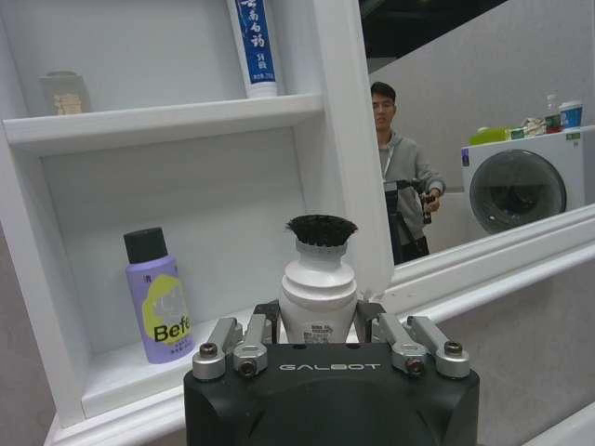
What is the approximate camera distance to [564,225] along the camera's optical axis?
0.500 metres

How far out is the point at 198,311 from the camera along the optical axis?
0.419 meters

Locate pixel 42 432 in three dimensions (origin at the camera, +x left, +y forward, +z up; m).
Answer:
(0.258, 0.369, -0.207)

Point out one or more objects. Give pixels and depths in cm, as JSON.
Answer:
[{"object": "white bottle", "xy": [318, 289], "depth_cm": 18.1}, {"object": "purple bottle", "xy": [159, 297], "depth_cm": 32.8}]

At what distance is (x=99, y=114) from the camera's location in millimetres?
298

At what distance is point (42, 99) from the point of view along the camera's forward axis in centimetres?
35.1

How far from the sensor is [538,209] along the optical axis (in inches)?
57.99

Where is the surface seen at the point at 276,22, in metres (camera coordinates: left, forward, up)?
(0.025, 0.426, 0.240)

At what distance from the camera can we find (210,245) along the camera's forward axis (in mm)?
425

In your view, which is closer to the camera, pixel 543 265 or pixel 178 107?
pixel 178 107

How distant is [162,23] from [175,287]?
282 mm

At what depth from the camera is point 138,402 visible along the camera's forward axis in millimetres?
310

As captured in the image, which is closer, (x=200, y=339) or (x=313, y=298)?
(x=313, y=298)

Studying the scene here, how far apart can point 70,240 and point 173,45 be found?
9.18 inches

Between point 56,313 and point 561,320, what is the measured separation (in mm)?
731

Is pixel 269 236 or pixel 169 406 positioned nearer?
pixel 169 406

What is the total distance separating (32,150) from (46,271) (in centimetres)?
10.9

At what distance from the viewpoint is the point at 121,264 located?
38.8cm
